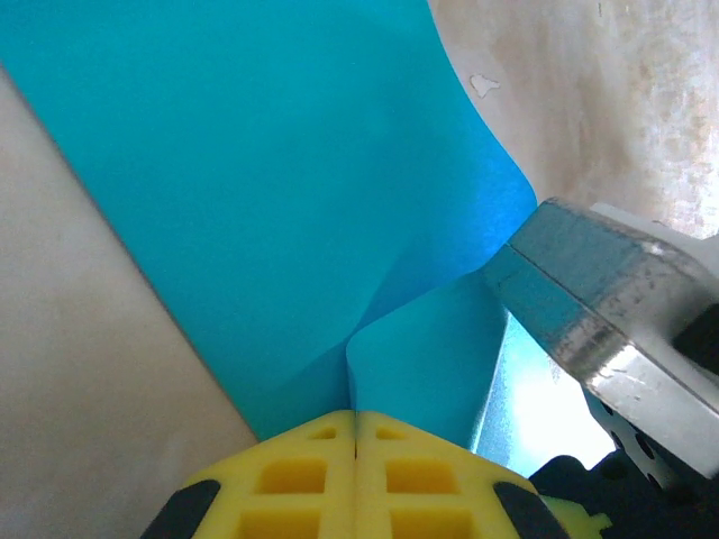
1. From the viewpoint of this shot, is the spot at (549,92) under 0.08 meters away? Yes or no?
no
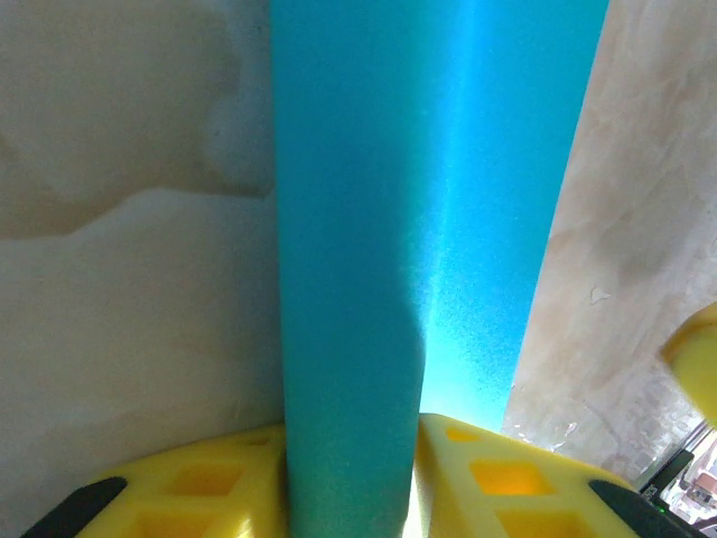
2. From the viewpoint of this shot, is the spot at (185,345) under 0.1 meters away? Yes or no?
yes
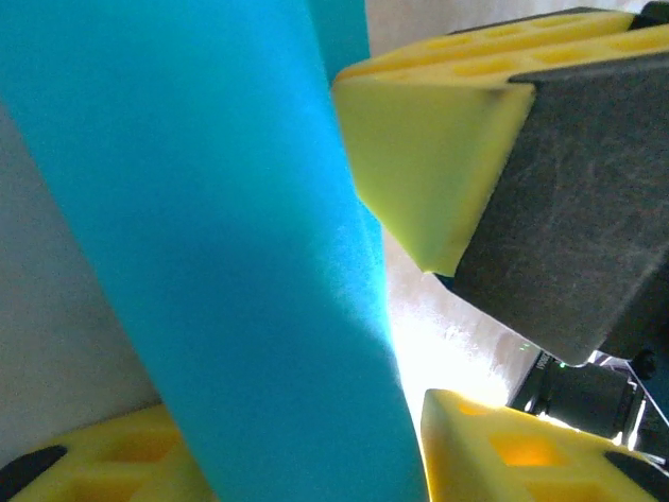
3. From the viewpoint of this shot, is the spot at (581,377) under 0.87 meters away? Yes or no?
yes
